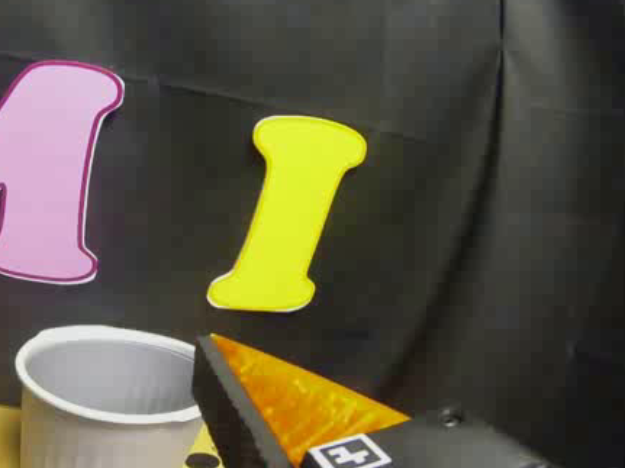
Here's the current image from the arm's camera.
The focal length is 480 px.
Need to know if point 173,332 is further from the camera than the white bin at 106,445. Yes.
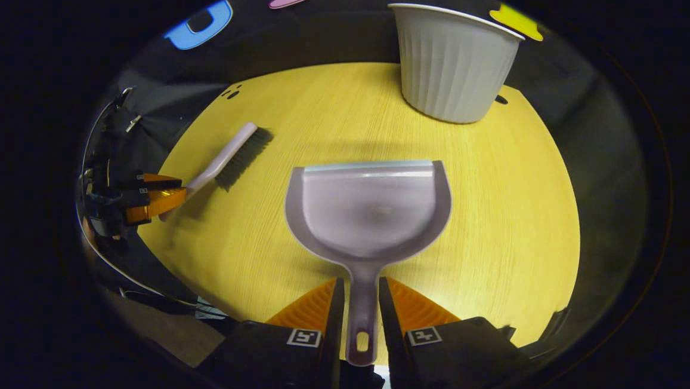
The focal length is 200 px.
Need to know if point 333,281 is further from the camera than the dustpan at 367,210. No.
